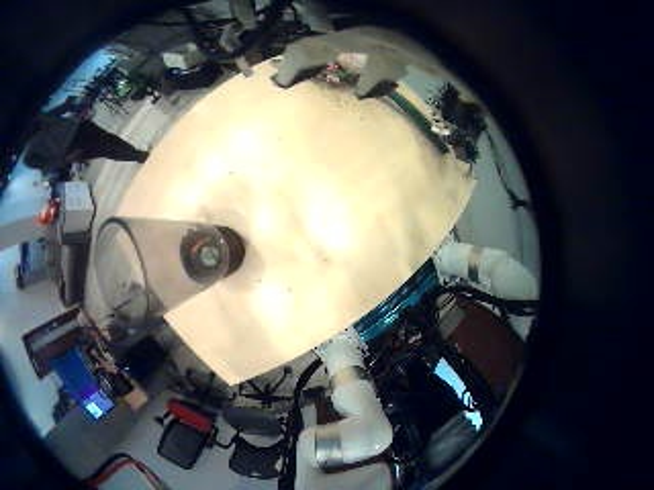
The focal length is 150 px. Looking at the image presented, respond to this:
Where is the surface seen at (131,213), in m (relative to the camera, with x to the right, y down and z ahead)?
(-0.448, -0.194, 0.381)

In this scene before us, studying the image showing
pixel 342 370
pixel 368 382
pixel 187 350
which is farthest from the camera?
pixel 187 350

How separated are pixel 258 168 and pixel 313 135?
0.496 ft

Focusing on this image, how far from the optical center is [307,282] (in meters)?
0.338

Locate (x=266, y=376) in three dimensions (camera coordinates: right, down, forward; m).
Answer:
(0.001, 1.045, 1.325)

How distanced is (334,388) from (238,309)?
0.300 m

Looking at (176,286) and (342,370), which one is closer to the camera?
(176,286)

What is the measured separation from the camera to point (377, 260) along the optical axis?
29.9 centimetres

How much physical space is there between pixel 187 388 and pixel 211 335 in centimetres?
206.0

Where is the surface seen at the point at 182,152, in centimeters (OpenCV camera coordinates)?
(-22.9, -32.8, 31.5)

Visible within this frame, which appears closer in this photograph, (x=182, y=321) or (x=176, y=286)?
(x=176, y=286)

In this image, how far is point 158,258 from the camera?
116 millimetres

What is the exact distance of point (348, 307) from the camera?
0.333 m

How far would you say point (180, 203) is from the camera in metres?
0.347

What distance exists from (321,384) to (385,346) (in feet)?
4.031

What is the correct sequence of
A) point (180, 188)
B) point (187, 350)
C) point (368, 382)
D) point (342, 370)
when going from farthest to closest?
point (187, 350), point (180, 188), point (342, 370), point (368, 382)

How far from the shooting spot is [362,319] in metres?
0.387

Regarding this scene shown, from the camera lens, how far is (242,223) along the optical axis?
0.334 m

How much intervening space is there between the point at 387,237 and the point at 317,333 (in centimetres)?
28.5

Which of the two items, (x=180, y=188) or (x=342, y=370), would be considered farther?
(x=180, y=188)

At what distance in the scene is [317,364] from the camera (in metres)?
0.612

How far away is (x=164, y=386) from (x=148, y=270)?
8.760ft

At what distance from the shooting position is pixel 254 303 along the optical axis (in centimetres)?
37.0
